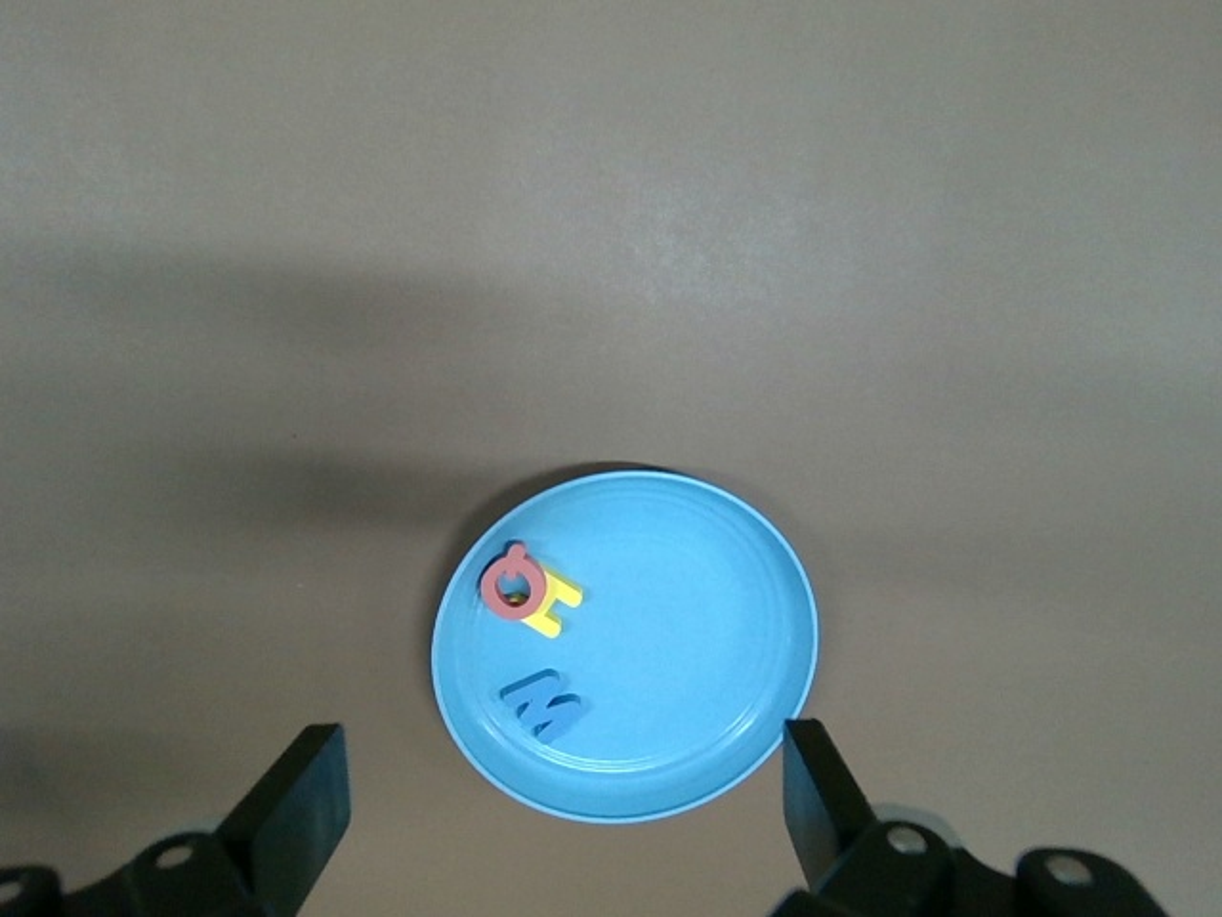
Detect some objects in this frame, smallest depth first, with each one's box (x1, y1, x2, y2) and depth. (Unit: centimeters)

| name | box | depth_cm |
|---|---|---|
| yellow letter | [521, 565, 582, 638] | 37.5 |
| blue letter M | [500, 669, 582, 743] | 39.3 |
| blue plate | [432, 470, 817, 823] | 39.9 |

